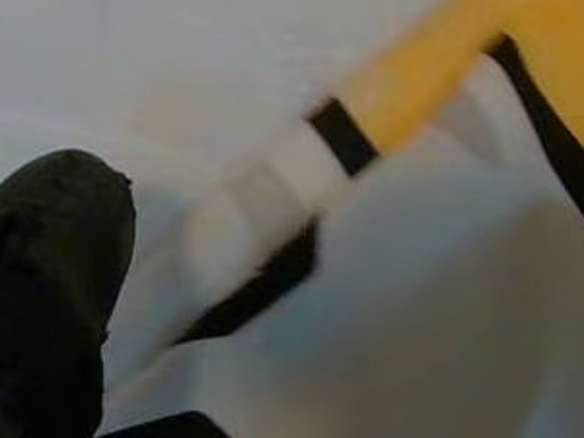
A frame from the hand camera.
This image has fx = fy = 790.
> What's the additional depth of the point at (22, 10) compared with the point at (497, 353)?
approximately 2.0 centimeters
> the camera and the point at (429, 248) less than 6 centimeters apart? (Y/N)
N
> Let me know the depth of the point at (351, 335).
approximately 11.4 centimeters
> does the camera sit more than 29 centimeters from the point at (386, 12)
(Y/N)
N
> In this picture, how far from the camera is the point at (483, 199)?
approximately 11.6 centimeters
> Please tell me the depth of the point at (205, 267) as seen from the camera.
approximately 12.1 centimeters
> Tell me how far it is between the point at (351, 335) and the point at (483, 199).
approximately 2.8 centimeters
